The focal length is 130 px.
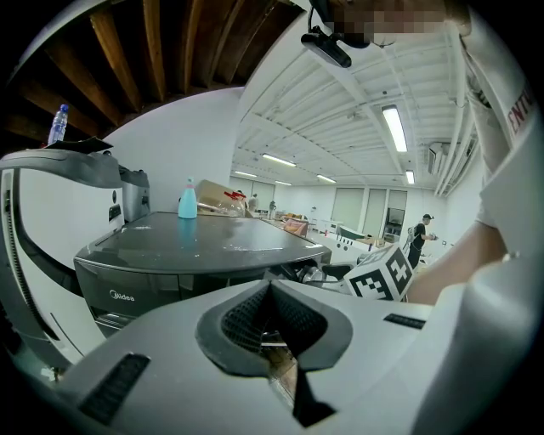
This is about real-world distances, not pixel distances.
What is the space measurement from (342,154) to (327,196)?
195.7 cm

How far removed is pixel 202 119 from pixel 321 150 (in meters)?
2.974

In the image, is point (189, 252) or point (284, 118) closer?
point (189, 252)

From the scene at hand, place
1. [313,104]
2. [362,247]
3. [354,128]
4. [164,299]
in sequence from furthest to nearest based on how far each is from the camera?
1. [362,247]
2. [354,128]
3. [313,104]
4. [164,299]

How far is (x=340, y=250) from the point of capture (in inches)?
115.44

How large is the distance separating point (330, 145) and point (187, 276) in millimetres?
3670

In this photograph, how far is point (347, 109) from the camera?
1448 millimetres

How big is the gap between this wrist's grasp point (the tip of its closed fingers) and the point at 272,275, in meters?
0.138

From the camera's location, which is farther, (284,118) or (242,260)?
(284,118)

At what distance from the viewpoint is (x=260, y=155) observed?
415.2cm

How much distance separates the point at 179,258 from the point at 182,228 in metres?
0.209

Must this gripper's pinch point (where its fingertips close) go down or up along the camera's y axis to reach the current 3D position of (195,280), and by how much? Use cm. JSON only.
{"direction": "down", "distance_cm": 4.1}

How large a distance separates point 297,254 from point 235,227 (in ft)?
0.920

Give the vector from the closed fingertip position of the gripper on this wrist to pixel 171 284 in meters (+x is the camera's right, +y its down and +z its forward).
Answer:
(-0.152, 0.044, 0.039)

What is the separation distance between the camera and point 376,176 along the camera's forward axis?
3469 millimetres

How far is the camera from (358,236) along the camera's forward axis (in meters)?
4.131

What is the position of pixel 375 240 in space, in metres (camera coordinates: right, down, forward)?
(3.246, 0.708, 3.258)

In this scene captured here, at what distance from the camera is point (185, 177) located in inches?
52.17

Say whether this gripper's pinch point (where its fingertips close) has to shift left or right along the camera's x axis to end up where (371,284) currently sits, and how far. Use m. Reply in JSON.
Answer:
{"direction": "right", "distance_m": 0.129}

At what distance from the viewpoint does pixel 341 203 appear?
4.593m

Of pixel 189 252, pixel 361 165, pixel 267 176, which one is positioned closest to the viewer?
pixel 189 252

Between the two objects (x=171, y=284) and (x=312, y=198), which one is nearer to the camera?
(x=171, y=284)

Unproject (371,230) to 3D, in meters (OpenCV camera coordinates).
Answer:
(3.866, 0.490, 4.136)

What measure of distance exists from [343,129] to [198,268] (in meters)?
3.019

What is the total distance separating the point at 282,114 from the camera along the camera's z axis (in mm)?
1976

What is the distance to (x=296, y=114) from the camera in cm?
191.7

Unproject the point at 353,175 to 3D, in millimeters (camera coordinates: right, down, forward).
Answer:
(3077, -1562, 4110)
